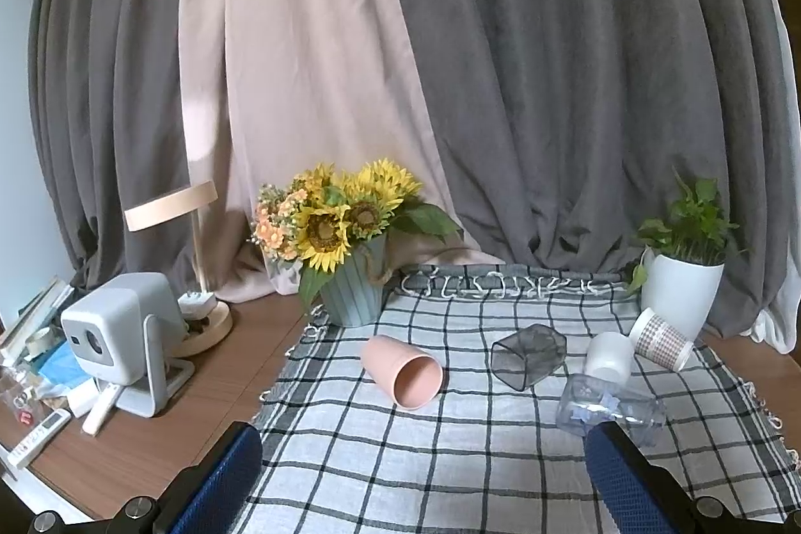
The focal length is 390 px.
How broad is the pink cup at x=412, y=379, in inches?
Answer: 2.6 in
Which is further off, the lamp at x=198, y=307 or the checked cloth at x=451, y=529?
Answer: The lamp
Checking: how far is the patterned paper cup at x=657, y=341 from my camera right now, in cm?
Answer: 50.1 cm
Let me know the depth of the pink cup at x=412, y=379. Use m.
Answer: 0.525 m
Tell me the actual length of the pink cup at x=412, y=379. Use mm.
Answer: 115 mm
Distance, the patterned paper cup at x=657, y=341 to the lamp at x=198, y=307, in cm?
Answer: 79.8 cm
